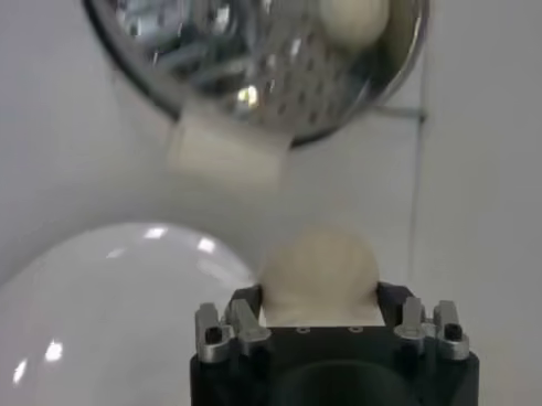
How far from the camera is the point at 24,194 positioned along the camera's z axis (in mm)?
409

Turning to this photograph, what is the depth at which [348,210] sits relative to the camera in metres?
0.53

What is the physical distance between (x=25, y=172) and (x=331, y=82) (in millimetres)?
339

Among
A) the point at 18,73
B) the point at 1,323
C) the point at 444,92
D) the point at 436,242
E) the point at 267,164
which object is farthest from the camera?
the point at 444,92

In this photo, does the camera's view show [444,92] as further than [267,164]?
Yes

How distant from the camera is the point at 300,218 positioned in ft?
1.65

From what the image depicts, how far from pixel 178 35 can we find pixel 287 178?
0.23 m

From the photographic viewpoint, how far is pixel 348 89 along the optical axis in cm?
37.4

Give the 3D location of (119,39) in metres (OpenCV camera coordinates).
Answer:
(-0.118, -0.129, 0.300)

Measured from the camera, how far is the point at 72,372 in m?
0.40

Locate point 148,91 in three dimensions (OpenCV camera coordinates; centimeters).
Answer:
(-9.6, -8.9, 29.9)

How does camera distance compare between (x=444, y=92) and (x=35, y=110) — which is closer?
(x=35, y=110)

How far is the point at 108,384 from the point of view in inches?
16.24

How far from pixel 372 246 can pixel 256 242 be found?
7.07 inches

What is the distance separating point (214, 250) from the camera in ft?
1.44

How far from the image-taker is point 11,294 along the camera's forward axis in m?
0.38

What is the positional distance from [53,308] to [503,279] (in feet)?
1.67

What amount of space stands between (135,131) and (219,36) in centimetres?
17.3

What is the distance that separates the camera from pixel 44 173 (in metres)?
0.42

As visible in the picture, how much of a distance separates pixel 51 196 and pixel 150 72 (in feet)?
0.67

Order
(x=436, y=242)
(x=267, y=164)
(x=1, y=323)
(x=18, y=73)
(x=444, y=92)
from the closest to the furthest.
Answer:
(x=267, y=164)
(x=1, y=323)
(x=18, y=73)
(x=436, y=242)
(x=444, y=92)

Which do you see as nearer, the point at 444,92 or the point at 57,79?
the point at 57,79

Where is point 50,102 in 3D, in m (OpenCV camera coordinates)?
(-0.242, -0.111, 0.424)
